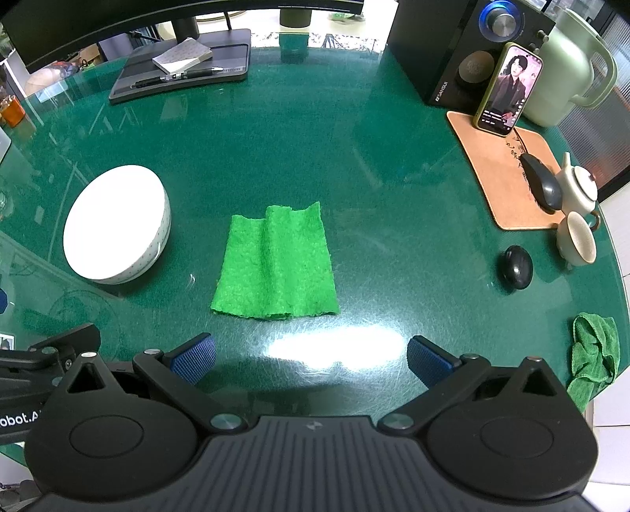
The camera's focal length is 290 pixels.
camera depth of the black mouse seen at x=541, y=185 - 32.1 cm
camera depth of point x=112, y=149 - 29.7 cm
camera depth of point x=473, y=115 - 38.1 cm
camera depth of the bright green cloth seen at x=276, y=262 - 24.2 cm
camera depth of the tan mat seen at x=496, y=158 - 35.3 cm
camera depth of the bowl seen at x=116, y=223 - 20.7 cm
